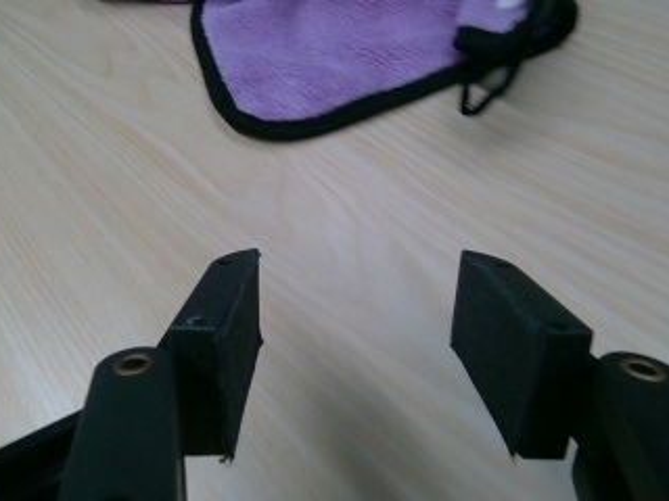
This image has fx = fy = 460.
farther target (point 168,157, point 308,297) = point 168,157
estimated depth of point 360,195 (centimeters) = 17.5
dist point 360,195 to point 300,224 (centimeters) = 2.6
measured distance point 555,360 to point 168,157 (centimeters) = 17.0
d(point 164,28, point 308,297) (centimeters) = 19.2
